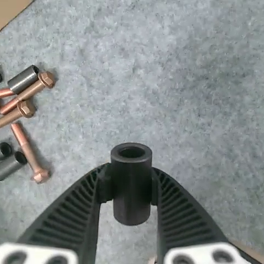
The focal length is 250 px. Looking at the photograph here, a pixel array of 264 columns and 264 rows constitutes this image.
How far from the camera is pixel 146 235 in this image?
0.249 m

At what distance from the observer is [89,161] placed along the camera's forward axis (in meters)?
0.268

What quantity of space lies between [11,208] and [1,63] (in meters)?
0.166

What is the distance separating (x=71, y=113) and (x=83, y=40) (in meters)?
0.081

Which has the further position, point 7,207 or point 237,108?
point 7,207

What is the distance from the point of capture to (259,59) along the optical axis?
235 mm

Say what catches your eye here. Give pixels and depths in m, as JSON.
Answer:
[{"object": "black sleeve", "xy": [131, 192], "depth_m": 0.120}]

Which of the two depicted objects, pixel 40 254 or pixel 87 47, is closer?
pixel 40 254

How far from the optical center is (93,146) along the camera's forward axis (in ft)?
0.877

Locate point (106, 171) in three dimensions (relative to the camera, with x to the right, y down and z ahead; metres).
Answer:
(-0.012, 0.020, 0.125)

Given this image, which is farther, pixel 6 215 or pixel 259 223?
pixel 6 215

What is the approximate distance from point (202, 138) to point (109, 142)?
0.309 feet

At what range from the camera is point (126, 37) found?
0.264 metres

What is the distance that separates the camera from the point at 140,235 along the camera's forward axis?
9.87 inches

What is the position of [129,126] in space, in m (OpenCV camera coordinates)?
(-0.003, -0.006, 0.260)

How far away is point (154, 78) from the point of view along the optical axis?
0.839 ft

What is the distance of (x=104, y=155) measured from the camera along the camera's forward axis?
264mm

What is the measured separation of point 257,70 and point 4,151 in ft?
0.895
